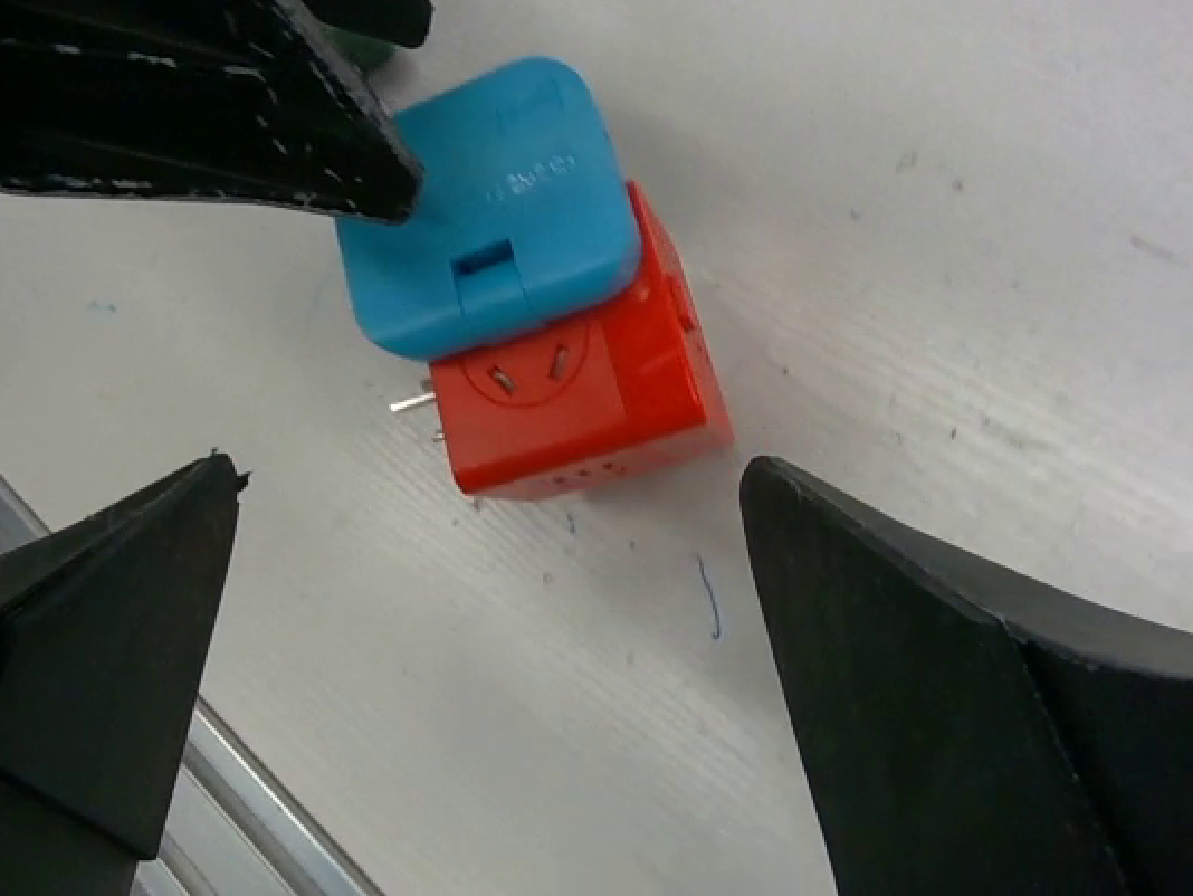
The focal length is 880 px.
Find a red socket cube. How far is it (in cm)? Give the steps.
Location: (579, 392)
Endpoints: (431, 392), (693, 310)
Apparent span = sqrt((693 - 431)^2 + (392 - 310)^2) = 275 px
Physical span: about 6.2 cm
Distance from the camera = focal length * physical span / apparent span = 880 * 6.2 / 275 = 19.8 cm
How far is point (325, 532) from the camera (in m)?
0.298
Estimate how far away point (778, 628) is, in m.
0.131
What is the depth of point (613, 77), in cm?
28.5
